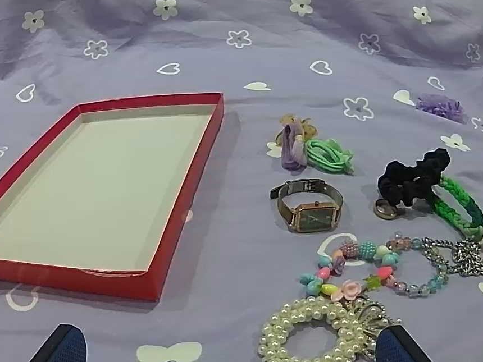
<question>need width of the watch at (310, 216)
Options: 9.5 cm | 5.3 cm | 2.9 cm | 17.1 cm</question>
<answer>5.3 cm</answer>
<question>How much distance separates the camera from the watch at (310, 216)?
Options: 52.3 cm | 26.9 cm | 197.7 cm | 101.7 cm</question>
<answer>26.9 cm</answer>
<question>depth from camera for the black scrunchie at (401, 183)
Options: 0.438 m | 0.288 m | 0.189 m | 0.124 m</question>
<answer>0.288 m</answer>
